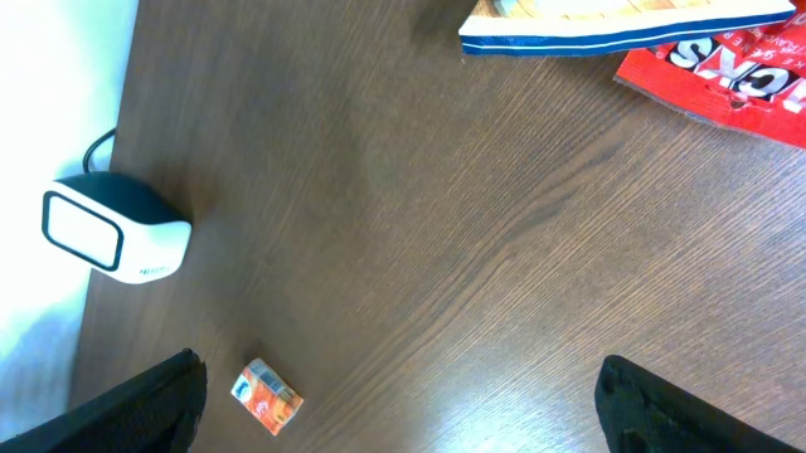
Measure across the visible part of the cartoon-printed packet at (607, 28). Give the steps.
Physical size: about 12.7 cm
Opposite edges: (461, 28), (744, 28)
Size in pixels = 744 - 461 = 283 px
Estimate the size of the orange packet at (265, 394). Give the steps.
Physical size: about 7.9 cm
Opposite edges: (242, 372), (290, 418)
Size in pixels = sqrt((290 - 242)^2 + (418 - 372)^2) = 66 px
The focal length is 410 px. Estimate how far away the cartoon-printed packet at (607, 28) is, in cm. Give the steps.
Distance from the camera = focal length * physical size / size in pixels = 410 * 12.7 / 283 = 18.4 cm
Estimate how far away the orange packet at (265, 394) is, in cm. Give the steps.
Distance from the camera = focal length * physical size / size in pixels = 410 * 7.9 / 66 = 49.1 cm
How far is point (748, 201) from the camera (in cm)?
23.5
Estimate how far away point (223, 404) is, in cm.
54.6
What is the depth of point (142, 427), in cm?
7.3
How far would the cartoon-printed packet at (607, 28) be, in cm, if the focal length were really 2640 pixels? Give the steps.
Distance from the camera = focal length * physical size / size in pixels = 2640 * 12.7 / 283 = 118.5 cm
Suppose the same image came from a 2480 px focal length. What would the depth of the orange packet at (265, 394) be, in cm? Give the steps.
Distance from the camera = focal length * physical size / size in pixels = 2480 * 7.9 / 66 = 296.8 cm
